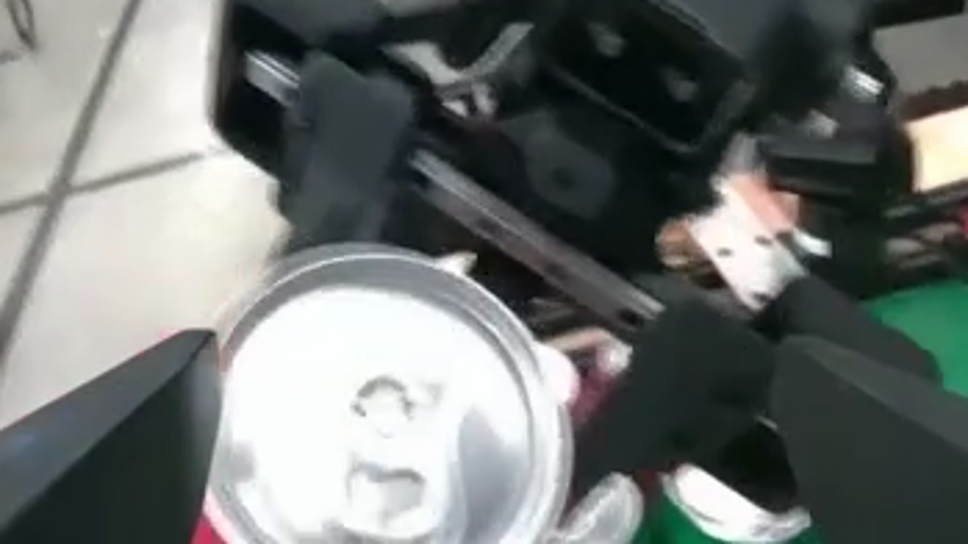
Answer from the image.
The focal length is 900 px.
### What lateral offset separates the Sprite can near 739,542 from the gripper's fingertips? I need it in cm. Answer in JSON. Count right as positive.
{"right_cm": 10.3}

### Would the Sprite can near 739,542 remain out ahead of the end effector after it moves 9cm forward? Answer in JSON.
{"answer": true}

